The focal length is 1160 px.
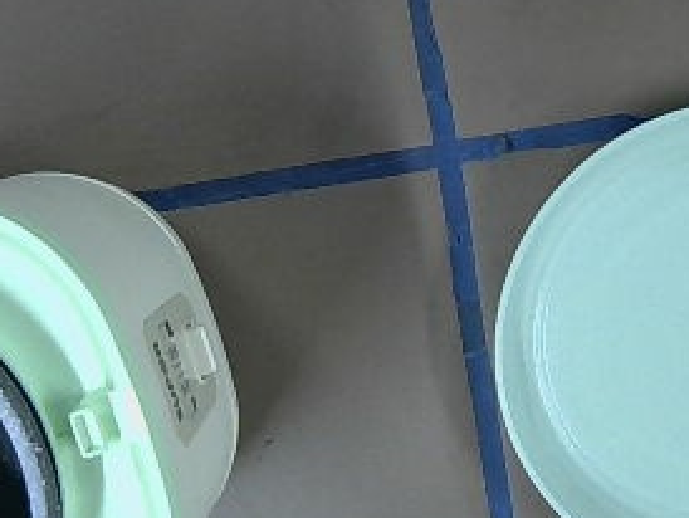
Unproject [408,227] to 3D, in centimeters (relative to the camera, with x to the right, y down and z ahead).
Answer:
(2.7, -1.3, 48.8)

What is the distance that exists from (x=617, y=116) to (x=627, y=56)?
0.99 inches

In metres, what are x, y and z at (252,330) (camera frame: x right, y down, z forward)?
(-0.039, 0.030, 0.502)

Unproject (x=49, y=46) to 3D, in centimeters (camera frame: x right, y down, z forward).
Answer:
(-12.2, -8.9, 49.2)

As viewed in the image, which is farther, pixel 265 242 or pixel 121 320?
pixel 265 242

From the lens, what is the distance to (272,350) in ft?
1.649

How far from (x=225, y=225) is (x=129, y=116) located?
0.060m

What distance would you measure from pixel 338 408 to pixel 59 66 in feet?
0.609

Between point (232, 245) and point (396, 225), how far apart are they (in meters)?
0.070

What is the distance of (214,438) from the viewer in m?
0.426

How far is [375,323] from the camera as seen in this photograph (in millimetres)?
496

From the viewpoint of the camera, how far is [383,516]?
50.9 cm

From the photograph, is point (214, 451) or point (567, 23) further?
point (567, 23)

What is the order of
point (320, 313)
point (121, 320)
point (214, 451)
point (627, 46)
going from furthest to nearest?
point (320, 313) → point (627, 46) → point (214, 451) → point (121, 320)

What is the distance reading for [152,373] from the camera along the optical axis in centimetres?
35.9

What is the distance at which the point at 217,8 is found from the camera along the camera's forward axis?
482mm

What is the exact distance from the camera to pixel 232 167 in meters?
0.492

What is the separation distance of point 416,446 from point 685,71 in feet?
0.640

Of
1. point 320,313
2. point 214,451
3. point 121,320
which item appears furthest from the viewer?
point 320,313

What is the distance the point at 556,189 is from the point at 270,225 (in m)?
0.122

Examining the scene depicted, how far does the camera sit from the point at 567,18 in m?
0.468

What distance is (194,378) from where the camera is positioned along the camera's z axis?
409 mm

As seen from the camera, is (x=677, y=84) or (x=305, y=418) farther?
(x=305, y=418)
